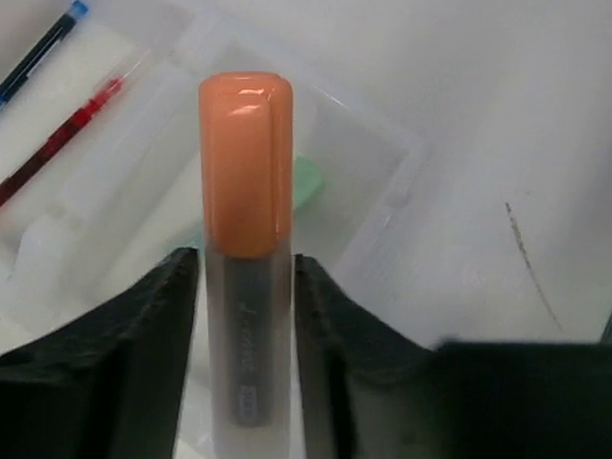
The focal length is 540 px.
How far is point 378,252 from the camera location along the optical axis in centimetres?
32.1

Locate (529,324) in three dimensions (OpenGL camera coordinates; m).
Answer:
(0.131, -0.056, -0.327)

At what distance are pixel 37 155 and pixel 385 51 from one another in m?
0.225

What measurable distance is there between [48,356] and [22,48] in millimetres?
293

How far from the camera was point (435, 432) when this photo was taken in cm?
4.5

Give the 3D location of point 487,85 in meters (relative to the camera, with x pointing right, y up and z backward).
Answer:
(0.118, 0.094, -0.354)

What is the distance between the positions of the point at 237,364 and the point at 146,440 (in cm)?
5.0

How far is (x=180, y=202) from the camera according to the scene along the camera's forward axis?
304mm

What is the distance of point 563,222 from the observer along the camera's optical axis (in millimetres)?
343

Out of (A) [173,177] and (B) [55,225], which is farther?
(A) [173,177]

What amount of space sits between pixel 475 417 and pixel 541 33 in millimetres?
391

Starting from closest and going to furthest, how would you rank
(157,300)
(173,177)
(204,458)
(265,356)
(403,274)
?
(157,300) → (265,356) → (204,458) → (173,177) → (403,274)

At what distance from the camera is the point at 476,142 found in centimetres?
34.5

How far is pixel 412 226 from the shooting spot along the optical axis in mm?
328

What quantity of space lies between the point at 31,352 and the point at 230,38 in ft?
0.676

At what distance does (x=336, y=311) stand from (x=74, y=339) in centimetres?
4.6

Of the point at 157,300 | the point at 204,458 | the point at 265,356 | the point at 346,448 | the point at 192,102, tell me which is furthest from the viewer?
the point at 204,458

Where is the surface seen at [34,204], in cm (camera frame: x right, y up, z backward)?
(-15.5, 1.4, -29.2)

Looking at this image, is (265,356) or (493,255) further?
(493,255)

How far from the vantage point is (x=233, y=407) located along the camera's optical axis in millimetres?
155

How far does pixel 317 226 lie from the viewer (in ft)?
1.033

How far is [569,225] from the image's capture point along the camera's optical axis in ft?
1.126

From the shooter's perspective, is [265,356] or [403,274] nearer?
[265,356]
